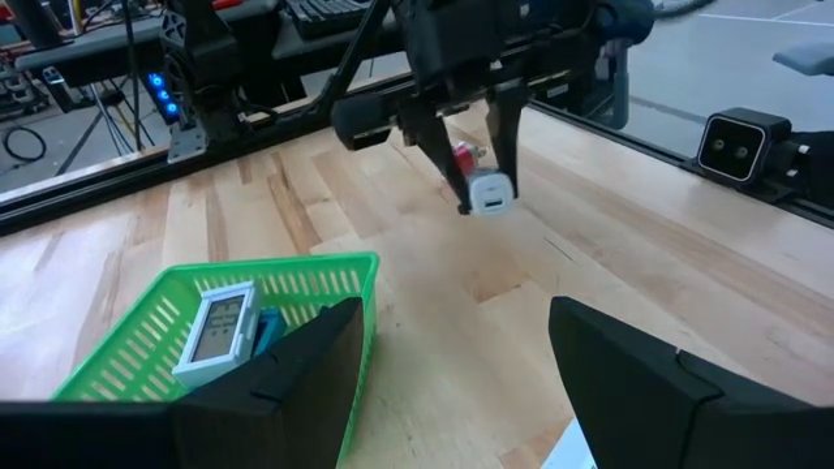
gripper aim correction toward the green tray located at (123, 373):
left by 18 cm, down by 10 cm
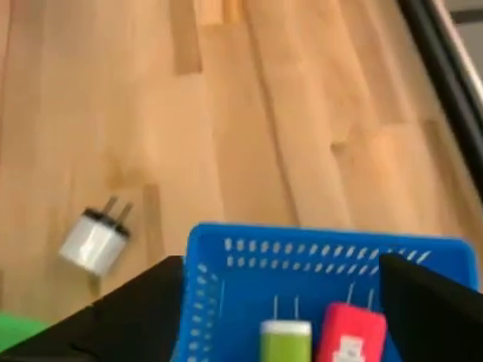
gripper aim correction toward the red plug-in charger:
right by 4 cm, down by 8 cm
